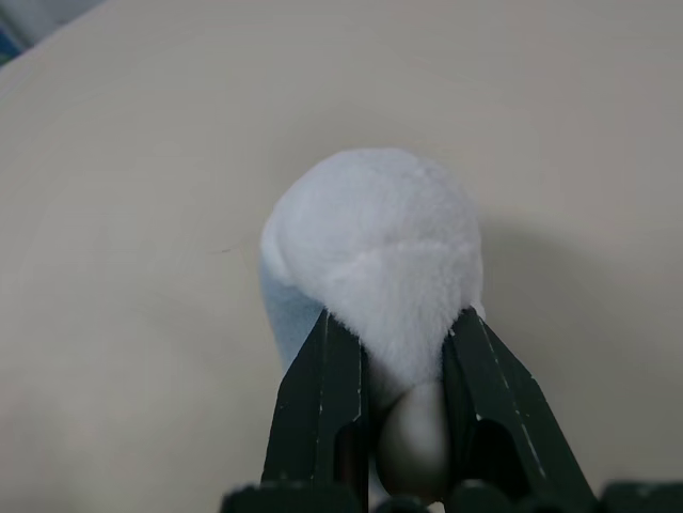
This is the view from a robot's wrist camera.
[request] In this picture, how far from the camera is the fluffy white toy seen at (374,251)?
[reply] Approximately 72 millimeters.
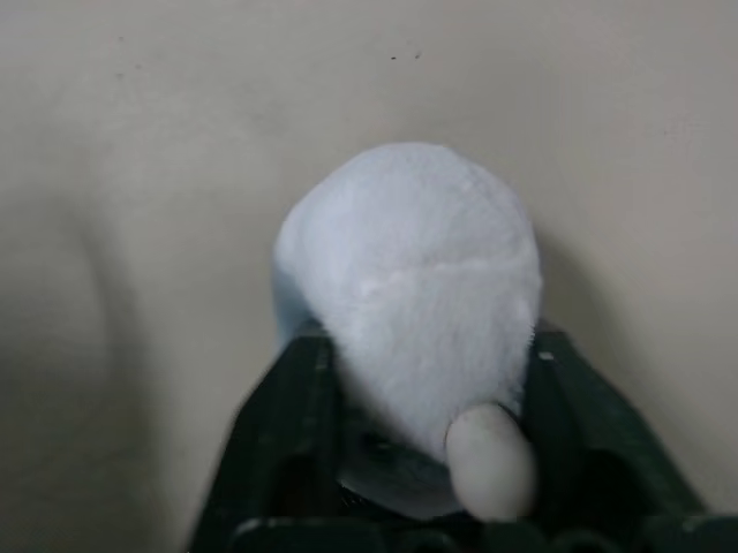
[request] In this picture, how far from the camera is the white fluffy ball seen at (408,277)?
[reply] Approximately 73 millimeters.
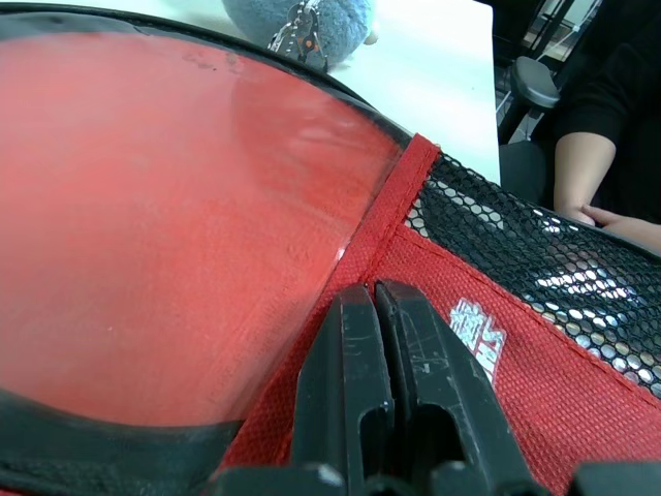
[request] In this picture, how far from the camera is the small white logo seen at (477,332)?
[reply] Approximately 106 millimeters.
